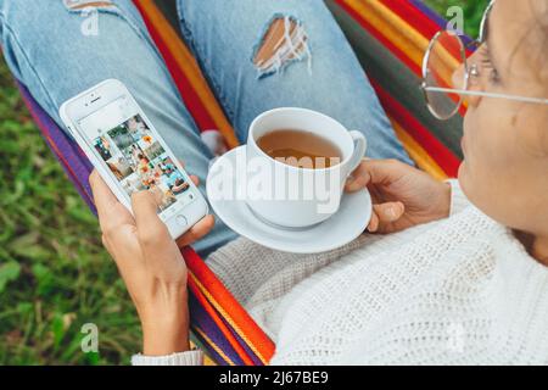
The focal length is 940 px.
How far back from the lens is the white smartphone (millimetres)? Leave out the unit.
735

Quick one: depth of the white saucer (millimetres)? Leave out the unit.
721

Tell me the distance between the camera and the point at (99,68). Report lengths in millimetres. Leave out the unit.
773

